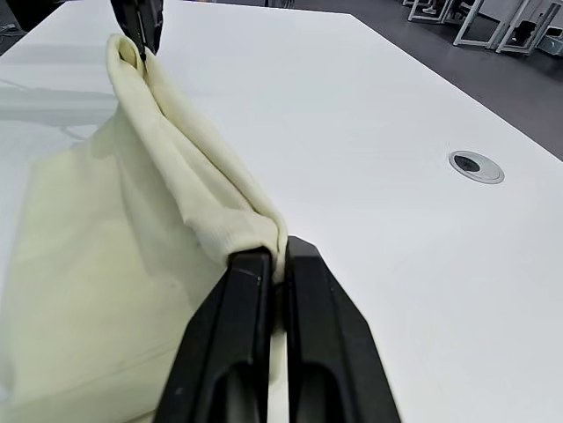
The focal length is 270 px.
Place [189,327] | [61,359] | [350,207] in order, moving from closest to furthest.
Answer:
[189,327]
[61,359]
[350,207]

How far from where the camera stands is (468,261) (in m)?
0.210

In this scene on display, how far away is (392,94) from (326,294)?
1.471 ft

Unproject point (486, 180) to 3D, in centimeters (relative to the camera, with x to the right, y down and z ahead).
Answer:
(22.4, -4.9, 29.2)

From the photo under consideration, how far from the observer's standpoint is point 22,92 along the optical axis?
0.302 m

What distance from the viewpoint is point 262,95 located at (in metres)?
0.365

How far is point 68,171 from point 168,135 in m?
0.125

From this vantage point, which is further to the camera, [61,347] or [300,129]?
[300,129]

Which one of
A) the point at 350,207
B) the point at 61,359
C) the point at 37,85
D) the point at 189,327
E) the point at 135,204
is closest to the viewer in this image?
the point at 189,327

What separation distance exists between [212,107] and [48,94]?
0.185 metres

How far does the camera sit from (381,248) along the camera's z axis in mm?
209

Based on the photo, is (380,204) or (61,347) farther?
(380,204)

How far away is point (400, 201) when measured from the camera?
252 mm

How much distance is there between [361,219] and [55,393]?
21.7 centimetres

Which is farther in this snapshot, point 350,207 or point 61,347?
point 350,207

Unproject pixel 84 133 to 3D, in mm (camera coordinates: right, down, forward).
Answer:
(-193, -90, 265)

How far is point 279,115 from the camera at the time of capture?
33.5 cm

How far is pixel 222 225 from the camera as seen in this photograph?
0.085m

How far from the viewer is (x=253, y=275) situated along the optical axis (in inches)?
2.78

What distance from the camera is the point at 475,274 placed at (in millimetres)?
202

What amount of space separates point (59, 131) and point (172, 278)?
0.745 feet

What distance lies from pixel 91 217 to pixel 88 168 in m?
0.054

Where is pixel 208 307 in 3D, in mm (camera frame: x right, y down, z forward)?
(-17, 20, 65)
